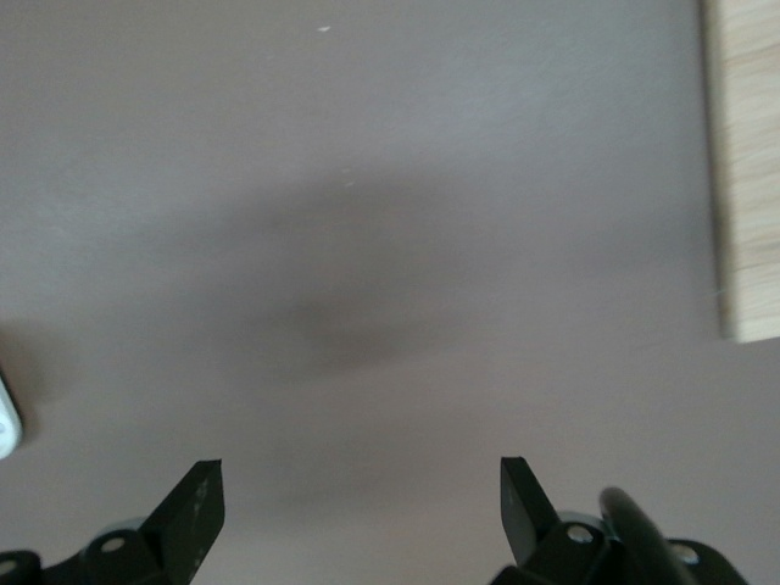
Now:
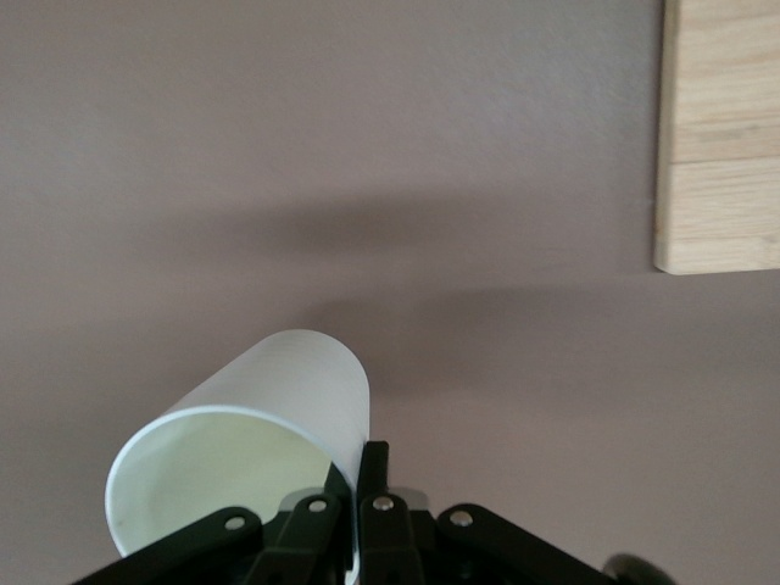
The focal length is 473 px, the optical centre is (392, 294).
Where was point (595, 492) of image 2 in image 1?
[701, 499]
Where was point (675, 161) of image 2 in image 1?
[740, 267]
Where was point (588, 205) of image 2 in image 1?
[678, 300]
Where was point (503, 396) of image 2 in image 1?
[625, 439]
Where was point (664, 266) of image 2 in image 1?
[735, 337]
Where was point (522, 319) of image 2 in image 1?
[635, 384]
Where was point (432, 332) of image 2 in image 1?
[568, 401]
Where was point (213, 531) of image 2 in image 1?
on the gripper
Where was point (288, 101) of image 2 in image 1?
[450, 256]
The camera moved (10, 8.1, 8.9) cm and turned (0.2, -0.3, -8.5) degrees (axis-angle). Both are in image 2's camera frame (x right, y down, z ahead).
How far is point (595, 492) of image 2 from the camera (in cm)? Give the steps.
Match in image 1: (701, 499)
Lens distortion: small
Corrected for the turn = (701, 499) rotated by (-0.2, 0.3, 8.5) degrees = (671, 545)
Shift in x = 671 - 595 = 76 px
Pixels from centre = 671 - 392 = 279 px
Depth = (focal length × move right - pixels from centre × move ahead) / shift = (473 × 10 - 279 × 8.9) / 76 = (4730 - 2483.1) / 76 = 2246.9 / 76 = 29.6 cm
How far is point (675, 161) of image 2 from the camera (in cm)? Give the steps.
Match in image 1: (740, 267)
Lens distortion: small
Corrected for the turn = (740, 267) rotated by (-0.2, 0.3, 8.5) degrees = (744, 321)
Shift in y = 321 - 161 = 160 px
Pixels from centre = 321 - 294 = 27 px
Depth = (focal length × move down - pixels from centre × move ahead) / shift = (473 × 8.1 - 27 × 8.9) / 160 = (3831.3 - 240.3) / 160 = 3591 / 160 = 22.4 cm
